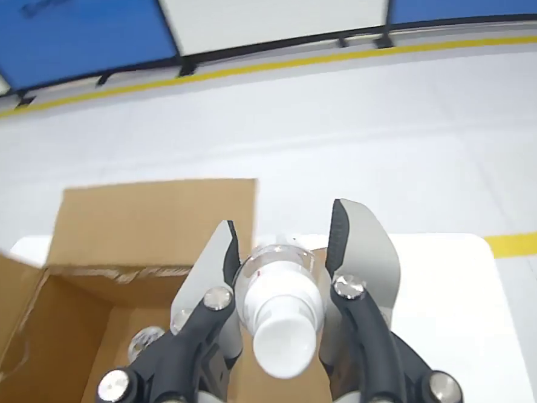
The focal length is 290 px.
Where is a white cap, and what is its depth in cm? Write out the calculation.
Position in the image: (285, 336)
Edge pixels: (276, 377), (295, 297)
Apparent size = √((295 - 276)² + (377 - 297)²) = 82 px
Physical size ≈ 2.2 cm
Distance from the camera = focal length × physical size / apparent size = 290 × 2.2 / 82 = 7.8 cm
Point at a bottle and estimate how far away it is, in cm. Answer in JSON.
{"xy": [280, 304], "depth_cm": 8.4}
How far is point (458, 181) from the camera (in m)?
1.30
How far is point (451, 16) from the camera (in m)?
1.95
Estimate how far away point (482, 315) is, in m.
0.42
